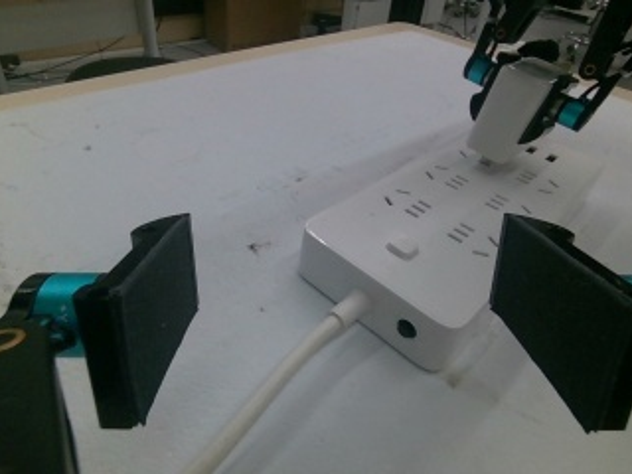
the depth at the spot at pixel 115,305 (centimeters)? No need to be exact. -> 7
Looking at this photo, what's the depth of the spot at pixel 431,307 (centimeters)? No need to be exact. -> 17
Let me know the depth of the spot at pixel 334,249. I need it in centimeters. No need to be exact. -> 19
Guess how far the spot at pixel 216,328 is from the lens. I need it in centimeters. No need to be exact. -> 19
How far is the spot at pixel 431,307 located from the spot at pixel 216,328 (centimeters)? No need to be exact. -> 9
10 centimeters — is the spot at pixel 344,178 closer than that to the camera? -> no
